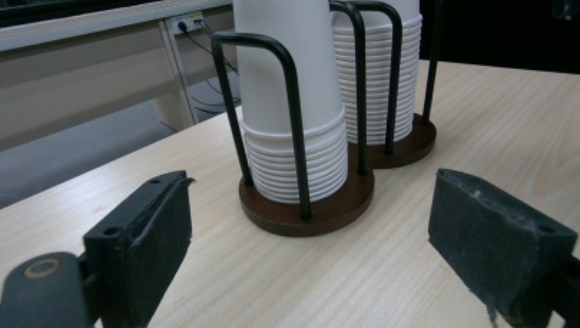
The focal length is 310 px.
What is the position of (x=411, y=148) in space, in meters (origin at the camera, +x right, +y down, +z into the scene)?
(0.105, -0.014, 0.268)

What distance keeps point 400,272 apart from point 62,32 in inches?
58.35

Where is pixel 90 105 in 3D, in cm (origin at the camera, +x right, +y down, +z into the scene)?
(-86.8, -25.6, 133.7)

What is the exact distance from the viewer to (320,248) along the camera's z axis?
20.2 centimetres

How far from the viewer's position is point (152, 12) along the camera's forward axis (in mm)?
1334

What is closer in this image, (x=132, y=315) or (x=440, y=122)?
(x=132, y=315)

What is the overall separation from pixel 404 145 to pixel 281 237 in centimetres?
13.8

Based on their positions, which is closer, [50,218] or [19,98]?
[50,218]

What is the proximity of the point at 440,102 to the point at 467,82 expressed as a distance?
7.9 cm

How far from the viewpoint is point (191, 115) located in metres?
1.674

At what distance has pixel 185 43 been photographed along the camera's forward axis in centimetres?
151.9

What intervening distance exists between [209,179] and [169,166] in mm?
58

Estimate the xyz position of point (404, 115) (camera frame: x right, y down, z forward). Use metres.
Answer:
(0.099, -0.042, 0.268)

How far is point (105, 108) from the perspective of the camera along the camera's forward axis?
1.377 m

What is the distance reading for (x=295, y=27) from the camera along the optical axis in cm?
16.8

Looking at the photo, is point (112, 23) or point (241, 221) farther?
point (112, 23)

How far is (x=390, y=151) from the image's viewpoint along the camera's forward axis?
26.1 centimetres

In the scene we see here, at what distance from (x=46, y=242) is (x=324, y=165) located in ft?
0.720

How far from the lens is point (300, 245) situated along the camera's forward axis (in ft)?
0.674

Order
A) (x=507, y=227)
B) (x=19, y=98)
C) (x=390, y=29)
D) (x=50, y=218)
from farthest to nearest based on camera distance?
(x=19, y=98), (x=50, y=218), (x=390, y=29), (x=507, y=227)

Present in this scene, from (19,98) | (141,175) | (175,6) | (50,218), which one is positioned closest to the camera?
(50,218)

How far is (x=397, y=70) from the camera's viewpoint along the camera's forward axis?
0.223m

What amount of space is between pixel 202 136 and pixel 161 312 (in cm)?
22.7
